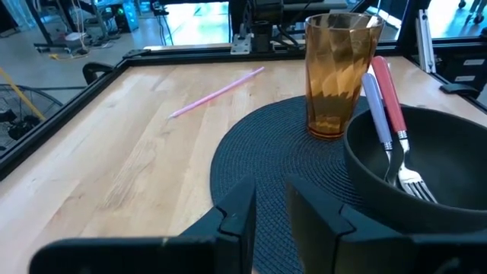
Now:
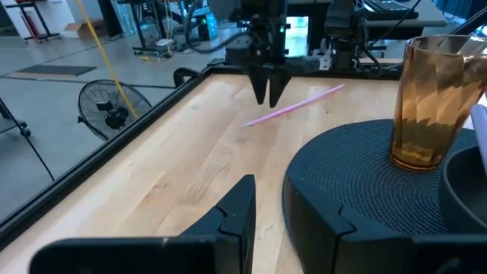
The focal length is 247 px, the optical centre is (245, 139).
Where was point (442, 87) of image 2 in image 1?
[338, 60]
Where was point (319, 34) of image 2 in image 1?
[238, 20]
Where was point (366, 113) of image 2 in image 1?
[286, 92]
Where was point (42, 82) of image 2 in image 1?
out of view
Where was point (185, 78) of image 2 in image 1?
[97, 74]
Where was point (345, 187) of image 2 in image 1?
[269, 164]
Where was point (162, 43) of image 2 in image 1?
[73, 38]
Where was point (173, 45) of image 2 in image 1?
[87, 39]
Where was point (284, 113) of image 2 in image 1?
[208, 100]
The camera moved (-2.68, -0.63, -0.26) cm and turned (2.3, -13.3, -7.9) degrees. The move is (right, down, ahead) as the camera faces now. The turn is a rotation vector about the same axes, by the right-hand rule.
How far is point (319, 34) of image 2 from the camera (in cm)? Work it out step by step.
Match in image 1: (238, 20)
Lens distortion: small
With the camera's turn undone = (238, 20) rotated by (-2.3, 13.3, 7.9) degrees = (312, 33)
Parallax in x = 312 - 319 = -7 px, too small to triangulate
Depth by eye ~ 85.9 cm
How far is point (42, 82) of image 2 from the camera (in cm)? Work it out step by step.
Match in image 1: out of view, so can't triangulate
Depth by eye ~ 353.6 cm
